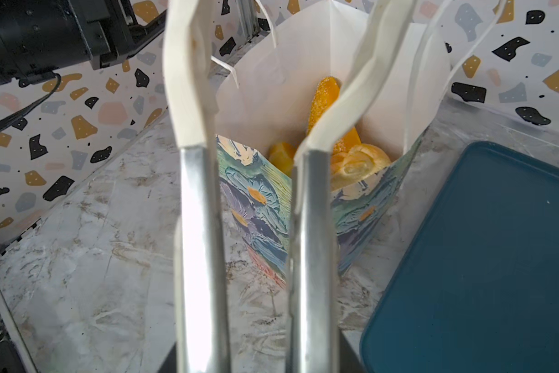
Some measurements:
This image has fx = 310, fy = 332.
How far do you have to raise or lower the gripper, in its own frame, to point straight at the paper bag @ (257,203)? down: 7.1 centimeters
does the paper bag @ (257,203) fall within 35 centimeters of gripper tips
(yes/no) yes
